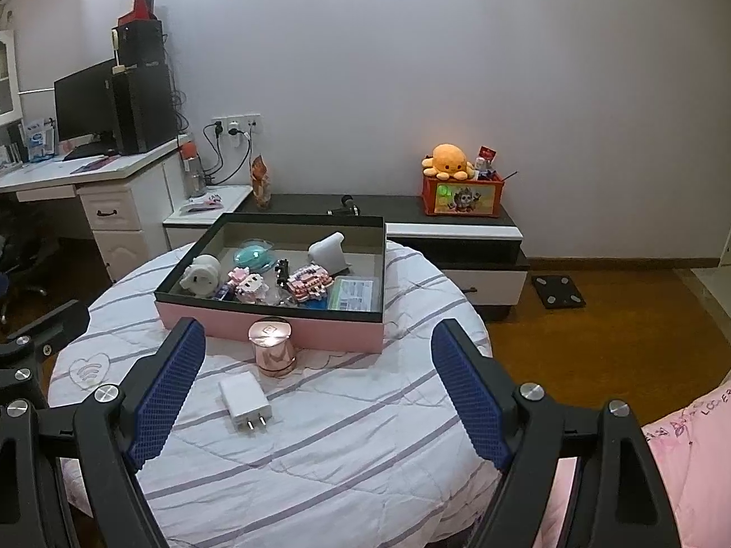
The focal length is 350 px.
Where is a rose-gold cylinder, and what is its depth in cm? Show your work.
Position in the image: (273, 348)
Opposite edges: (253, 351), (292, 343)
Size in pixels = sqrt((292 - 253)**2 + (351 - 343)**2) = 40 px
True size ~ 4.1 cm
Depth = focal length * true size / size in pixels = 350 * 4.1 / 40 = 35.9 cm
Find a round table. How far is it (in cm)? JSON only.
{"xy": [323, 466], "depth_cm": 24.8}
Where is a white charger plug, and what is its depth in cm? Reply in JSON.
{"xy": [243, 398], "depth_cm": 30.3}
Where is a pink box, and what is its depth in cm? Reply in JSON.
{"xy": [222, 320], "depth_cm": 38.9}
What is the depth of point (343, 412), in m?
0.301
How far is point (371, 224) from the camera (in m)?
0.554
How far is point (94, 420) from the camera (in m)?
0.060
